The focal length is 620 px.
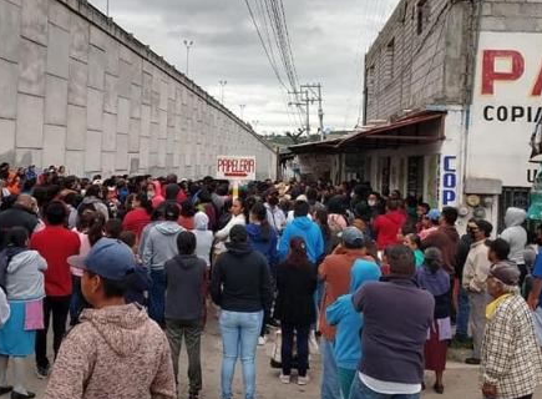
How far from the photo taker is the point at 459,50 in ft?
40.2

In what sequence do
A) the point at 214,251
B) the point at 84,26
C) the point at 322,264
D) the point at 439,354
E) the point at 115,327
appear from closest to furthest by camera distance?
the point at 115,327, the point at 322,264, the point at 439,354, the point at 214,251, the point at 84,26

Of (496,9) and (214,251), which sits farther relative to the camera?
(496,9)

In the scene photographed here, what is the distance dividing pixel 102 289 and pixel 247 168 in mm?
10685

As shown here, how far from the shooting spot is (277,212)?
1036 centimetres

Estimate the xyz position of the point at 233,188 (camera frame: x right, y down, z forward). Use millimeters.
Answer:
(-750, -218, 12435)

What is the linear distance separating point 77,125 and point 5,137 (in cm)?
463

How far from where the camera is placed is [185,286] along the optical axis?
242 inches

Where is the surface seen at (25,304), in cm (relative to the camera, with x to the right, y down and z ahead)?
(-238, 101, 605)

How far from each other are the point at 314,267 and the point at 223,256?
3.74 ft

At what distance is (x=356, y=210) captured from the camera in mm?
12207

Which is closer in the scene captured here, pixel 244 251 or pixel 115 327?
pixel 115 327

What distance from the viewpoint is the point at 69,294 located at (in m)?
6.68

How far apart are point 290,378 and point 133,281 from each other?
4.59 metres

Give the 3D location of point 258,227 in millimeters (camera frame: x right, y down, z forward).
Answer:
(-166, 358, 8150)

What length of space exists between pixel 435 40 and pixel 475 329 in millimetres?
7542

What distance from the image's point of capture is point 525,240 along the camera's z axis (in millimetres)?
8581

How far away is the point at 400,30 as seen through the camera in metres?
19.3

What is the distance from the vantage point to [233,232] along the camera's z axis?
619 cm

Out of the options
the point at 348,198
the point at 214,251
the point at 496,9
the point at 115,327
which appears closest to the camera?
the point at 115,327

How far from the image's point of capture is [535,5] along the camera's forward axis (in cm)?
1208

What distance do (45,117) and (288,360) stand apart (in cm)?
1255

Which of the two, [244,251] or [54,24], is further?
[54,24]
